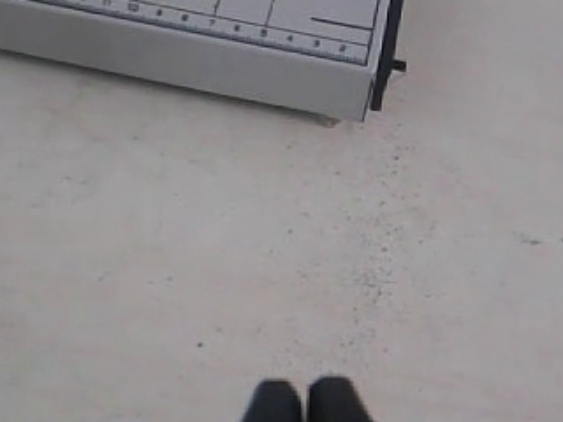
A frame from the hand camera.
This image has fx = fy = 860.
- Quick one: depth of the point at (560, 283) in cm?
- 32 centimetres.
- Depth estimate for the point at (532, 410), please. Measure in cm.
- 30 centimetres.
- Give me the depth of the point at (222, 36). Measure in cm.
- 32 centimetres.
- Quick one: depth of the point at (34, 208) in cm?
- 33 centimetres.
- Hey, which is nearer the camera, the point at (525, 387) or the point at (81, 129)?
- The point at (525, 387).
